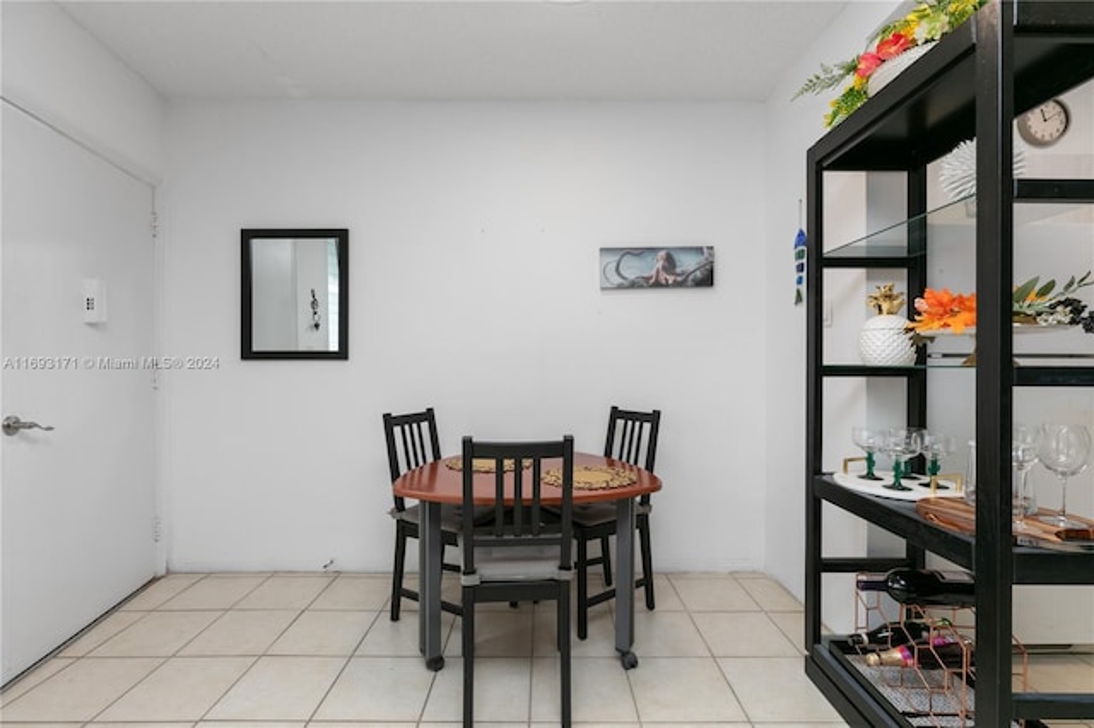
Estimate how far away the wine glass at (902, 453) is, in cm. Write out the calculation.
Edges: (902, 428), (902, 490)
Physical size ~ 20.0 cm
Apparent size = 490 - 428 = 62 px
Focal length ~ 550 px
Distance from the camera = focal length * physical size / apparent size = 550 * 20.0 / 62 = 177.4 cm
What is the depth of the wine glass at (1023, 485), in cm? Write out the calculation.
Edges: (1023, 426), (1023, 531)
Physical size ~ 27.1 cm
Apparent size = 531 - 426 = 105 px
Distance from the camera = focal length * physical size / apparent size = 550 * 27.1 / 105 = 142.0 cm
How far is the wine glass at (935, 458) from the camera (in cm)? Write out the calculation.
Edges: (938, 433), (932, 496)
Physical size ~ 20.1 cm
Apparent size = sqrt((938 - 932)**2 + (496 - 433)**2) = 63 px
Distance from the camera = focal length * physical size / apparent size = 550 * 20.1 / 63 = 175.5 cm
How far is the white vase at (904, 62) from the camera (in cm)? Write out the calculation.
Edges: (868, 96), (937, 41)
Physical size ~ 25.6 cm
Apparent size = sqrt((937 - 868)**2 + (96 - 41)**2) = 88 px
Distance from the camera = focal length * physical size / apparent size = 550 * 25.6 / 88 = 160.0 cm
